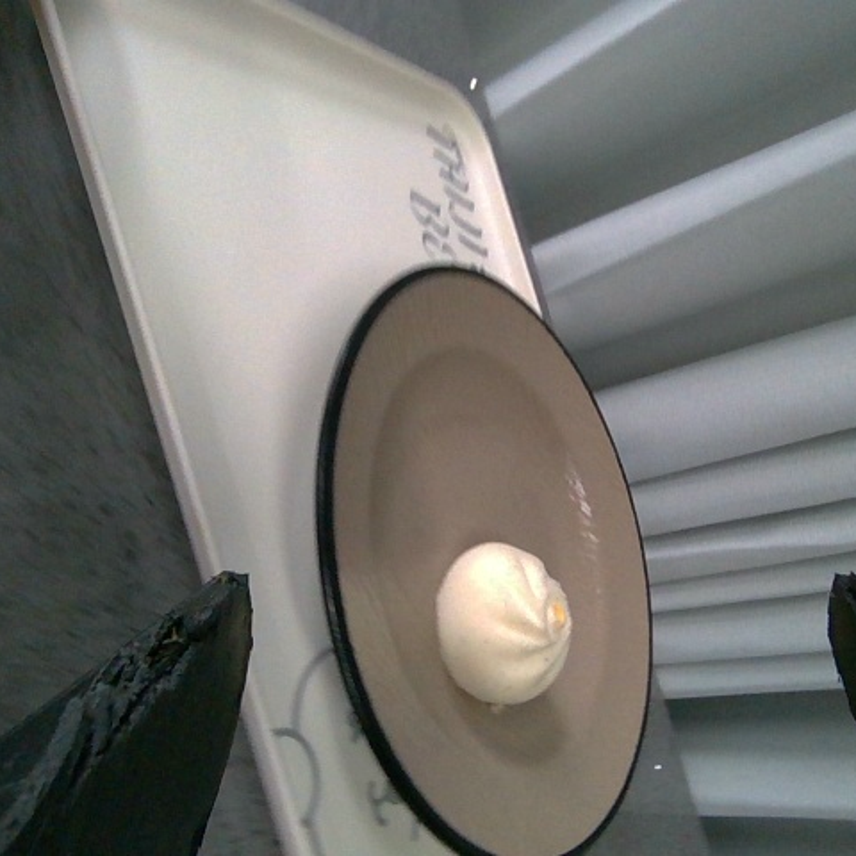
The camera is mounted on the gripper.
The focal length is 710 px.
The horizontal and vertical correction to target the tray seen at (277, 168) is 8.9 cm to the left and 1.9 cm up.
The side-to-side move that centers the gripper on the plate seen at (466, 437) is 1.0 cm to the left.
Counting only the direction the gripper points, the tray seen at (277, 168) is ahead of the jaw tips by 23.3 cm.
